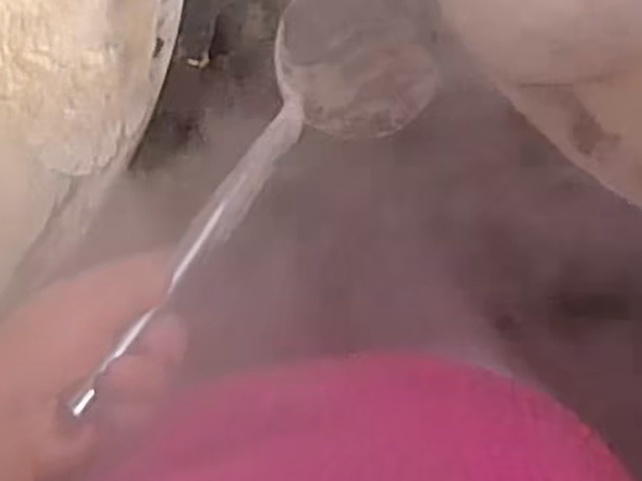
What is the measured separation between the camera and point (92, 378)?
0.410 meters

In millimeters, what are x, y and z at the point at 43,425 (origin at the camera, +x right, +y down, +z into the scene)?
(-119, 80, 396)

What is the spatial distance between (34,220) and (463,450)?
0.931ft

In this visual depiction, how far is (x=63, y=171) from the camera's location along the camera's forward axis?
0.524 meters

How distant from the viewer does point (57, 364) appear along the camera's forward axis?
401 millimetres

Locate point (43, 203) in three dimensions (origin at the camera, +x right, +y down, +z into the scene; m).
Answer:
(-0.161, -0.021, 0.525)

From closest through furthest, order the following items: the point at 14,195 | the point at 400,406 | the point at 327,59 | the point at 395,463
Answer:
the point at 395,463, the point at 400,406, the point at 14,195, the point at 327,59

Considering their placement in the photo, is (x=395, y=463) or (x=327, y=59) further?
(x=327, y=59)

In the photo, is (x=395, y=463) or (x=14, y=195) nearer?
(x=395, y=463)

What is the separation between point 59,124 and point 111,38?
0.190 ft

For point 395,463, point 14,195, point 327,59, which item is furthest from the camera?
point 327,59

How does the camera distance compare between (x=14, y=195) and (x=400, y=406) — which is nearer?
(x=400, y=406)

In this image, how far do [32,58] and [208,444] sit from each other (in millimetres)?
253

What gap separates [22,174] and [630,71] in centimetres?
34.8

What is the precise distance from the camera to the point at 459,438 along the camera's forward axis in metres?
0.381

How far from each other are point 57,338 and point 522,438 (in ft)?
0.666

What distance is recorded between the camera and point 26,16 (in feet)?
1.674

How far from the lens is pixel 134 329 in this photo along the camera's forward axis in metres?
0.427

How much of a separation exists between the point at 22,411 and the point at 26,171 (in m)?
0.179

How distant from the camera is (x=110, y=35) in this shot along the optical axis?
518mm

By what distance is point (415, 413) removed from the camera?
396 mm

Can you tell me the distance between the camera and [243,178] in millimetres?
508

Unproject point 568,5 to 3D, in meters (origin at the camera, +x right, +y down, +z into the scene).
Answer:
(0.133, -0.127, 0.503)
